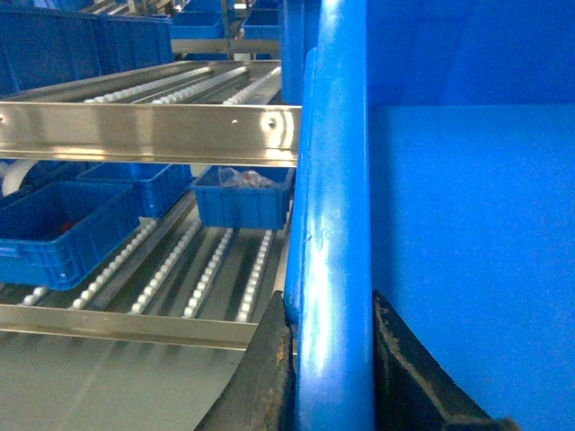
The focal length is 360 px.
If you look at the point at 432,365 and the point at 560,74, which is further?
the point at 560,74

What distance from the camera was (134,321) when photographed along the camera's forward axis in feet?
2.875

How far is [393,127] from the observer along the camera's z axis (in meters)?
0.264

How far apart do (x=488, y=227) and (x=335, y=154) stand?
20.3cm

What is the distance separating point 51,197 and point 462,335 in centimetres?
140.0

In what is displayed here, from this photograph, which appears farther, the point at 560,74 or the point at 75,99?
the point at 75,99

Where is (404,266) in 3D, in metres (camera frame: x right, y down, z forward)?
(0.069, 0.027, 0.232)

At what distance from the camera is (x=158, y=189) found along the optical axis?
57.80 inches

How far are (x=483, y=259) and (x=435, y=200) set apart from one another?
5.1 centimetres

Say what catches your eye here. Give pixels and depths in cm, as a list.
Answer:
- smaller blue box (240,203): 123.7 cm

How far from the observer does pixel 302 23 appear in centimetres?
45.1

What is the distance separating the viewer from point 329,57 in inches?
4.43

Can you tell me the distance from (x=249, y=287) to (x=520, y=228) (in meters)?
0.891

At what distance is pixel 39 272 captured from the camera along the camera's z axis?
1094mm

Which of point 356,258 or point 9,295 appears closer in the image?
point 356,258

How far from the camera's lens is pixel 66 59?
0.931 m

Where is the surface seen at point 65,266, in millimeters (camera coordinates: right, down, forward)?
(-694, 128, 1087)

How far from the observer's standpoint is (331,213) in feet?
0.293
